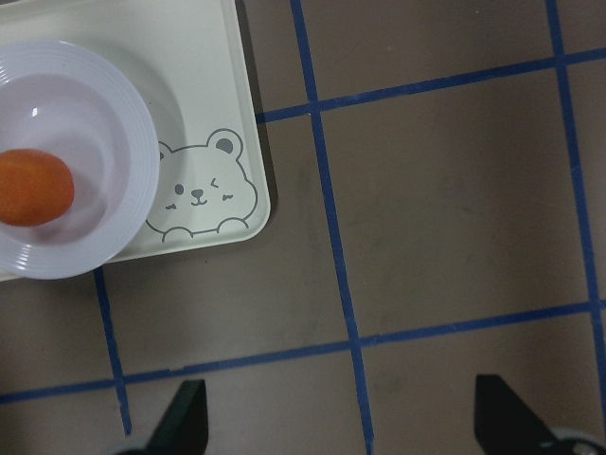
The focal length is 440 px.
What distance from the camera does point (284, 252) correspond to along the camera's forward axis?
43.5cm

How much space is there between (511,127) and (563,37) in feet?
0.316

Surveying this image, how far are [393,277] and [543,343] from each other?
16.1 centimetres

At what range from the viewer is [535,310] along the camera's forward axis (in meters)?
0.428

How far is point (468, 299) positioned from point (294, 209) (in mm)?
192

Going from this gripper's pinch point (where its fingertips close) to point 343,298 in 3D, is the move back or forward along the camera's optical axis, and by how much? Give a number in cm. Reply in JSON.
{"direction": "forward", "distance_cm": 27.6}

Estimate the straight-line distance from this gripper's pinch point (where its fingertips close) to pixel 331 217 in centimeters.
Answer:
28.0

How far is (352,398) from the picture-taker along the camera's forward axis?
441mm

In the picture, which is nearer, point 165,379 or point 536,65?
point 536,65

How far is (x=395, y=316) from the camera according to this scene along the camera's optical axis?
1.425ft

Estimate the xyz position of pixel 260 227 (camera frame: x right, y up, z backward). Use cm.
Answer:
(-4.6, -0.2, -42.5)

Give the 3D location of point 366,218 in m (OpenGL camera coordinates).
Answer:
(0.057, 0.006, -0.429)

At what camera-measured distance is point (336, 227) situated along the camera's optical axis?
431 millimetres

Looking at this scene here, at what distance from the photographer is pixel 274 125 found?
0.428 metres

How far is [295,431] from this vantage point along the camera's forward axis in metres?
0.446

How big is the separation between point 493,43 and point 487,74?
30 mm

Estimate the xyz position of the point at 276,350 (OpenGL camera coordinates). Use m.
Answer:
(-0.032, -0.126, -0.441)

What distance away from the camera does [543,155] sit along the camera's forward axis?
41.8 centimetres

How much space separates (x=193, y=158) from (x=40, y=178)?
0.444ft

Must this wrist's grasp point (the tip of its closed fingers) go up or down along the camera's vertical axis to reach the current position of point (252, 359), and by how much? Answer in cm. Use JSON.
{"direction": "down", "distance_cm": 7.6}

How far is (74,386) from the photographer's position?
1.468ft

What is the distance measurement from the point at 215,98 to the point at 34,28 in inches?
7.64

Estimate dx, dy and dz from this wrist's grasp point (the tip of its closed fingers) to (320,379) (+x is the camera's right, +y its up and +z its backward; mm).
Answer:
(1, -96, -282)
